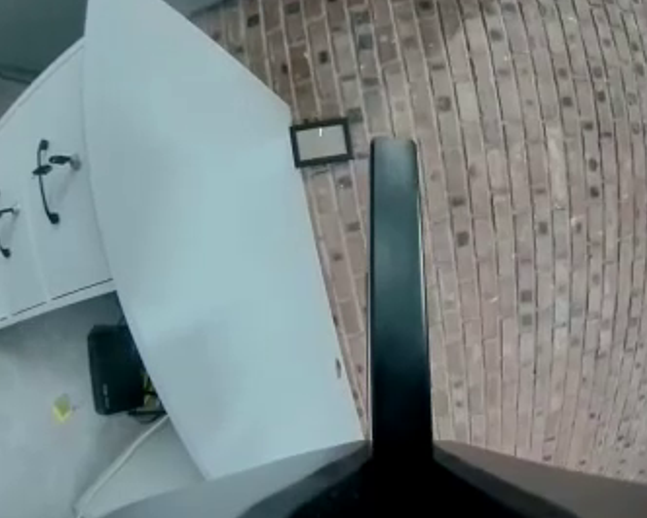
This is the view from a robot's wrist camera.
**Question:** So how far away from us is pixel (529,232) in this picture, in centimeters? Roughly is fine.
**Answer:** Looks like 70 cm.

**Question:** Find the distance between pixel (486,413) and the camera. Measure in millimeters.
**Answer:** Maybe 825 mm.

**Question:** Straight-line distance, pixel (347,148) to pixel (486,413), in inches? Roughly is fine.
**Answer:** Somewhere around 38 in.

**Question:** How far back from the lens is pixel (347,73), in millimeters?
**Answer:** 754 mm or so.

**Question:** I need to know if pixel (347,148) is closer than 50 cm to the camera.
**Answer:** no

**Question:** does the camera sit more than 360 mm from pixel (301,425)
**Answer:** yes

